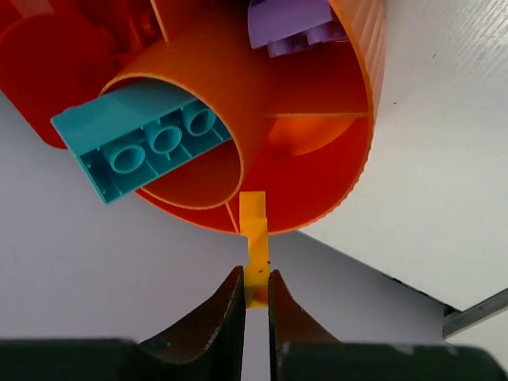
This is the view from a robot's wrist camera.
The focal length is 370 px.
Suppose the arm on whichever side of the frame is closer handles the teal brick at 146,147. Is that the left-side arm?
yes
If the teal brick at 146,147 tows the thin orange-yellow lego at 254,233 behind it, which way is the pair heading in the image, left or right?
left
